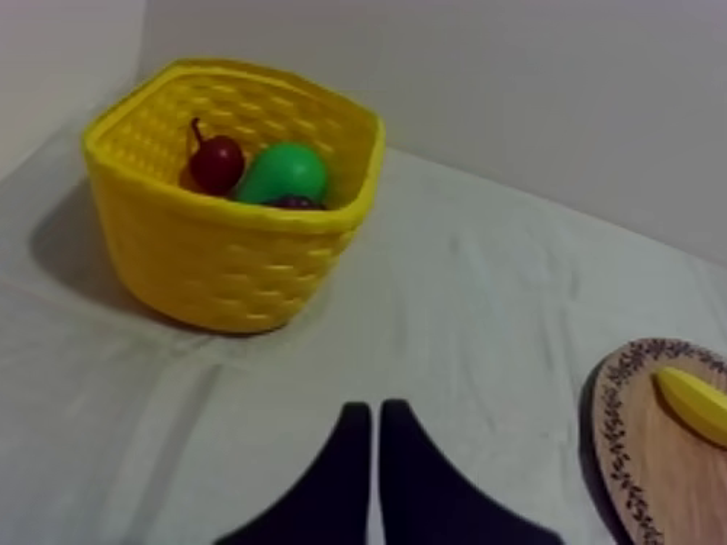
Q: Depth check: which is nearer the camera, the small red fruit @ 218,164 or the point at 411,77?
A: The small red fruit @ 218,164.
